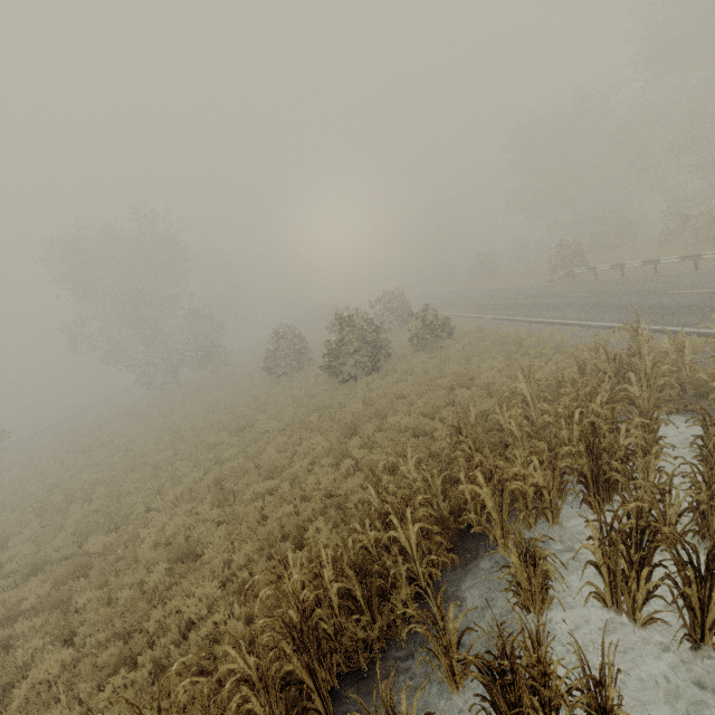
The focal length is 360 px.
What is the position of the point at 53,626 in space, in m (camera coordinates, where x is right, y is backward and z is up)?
(-6.29, -7.39, -5.55)

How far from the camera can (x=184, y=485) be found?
12.4 metres

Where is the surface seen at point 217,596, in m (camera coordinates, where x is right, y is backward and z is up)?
(-2.67, -6.82, -4.55)

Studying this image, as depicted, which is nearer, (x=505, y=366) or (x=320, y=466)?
(x=320, y=466)

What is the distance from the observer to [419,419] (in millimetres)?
11219

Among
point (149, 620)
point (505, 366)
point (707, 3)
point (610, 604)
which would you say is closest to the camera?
point (610, 604)

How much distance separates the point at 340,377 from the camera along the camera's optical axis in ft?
65.4

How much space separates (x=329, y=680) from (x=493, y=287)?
1352 inches

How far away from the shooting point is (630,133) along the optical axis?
94.1ft

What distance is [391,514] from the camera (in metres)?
6.14

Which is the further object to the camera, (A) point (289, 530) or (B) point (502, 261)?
(B) point (502, 261)

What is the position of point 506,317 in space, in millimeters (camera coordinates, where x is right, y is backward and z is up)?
(8741, -20953, 2324)

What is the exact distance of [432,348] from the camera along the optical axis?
1906cm

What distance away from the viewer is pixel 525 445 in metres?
8.16

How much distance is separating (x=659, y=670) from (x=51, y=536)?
16338mm

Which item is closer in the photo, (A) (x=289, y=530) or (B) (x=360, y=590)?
(B) (x=360, y=590)

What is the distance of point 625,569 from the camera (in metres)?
4.17

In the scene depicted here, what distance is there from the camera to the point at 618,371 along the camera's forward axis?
902cm

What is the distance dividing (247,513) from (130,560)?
3051 mm

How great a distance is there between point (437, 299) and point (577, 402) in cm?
3272

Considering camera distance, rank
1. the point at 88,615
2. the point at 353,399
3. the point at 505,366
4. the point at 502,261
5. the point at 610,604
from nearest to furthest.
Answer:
the point at 610,604, the point at 88,615, the point at 505,366, the point at 353,399, the point at 502,261

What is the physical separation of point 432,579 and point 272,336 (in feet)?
70.6
